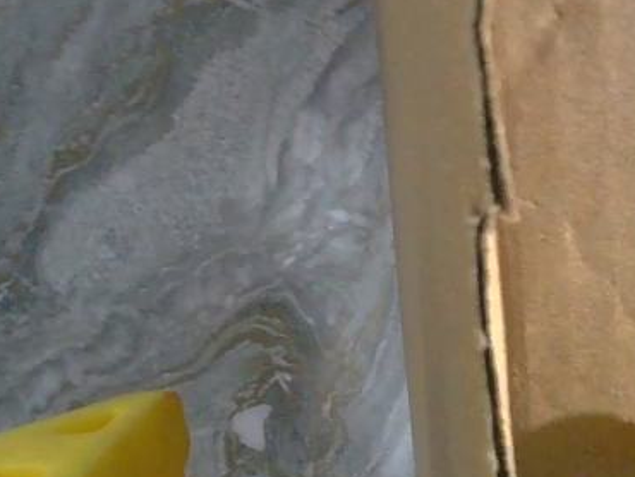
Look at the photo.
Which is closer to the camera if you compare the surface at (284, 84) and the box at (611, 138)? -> the box at (611, 138)
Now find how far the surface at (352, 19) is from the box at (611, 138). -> around 22.1cm
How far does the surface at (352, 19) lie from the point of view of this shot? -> around 28.5cm
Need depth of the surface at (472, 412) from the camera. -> around 8.9cm
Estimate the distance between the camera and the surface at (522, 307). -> around 8.7cm
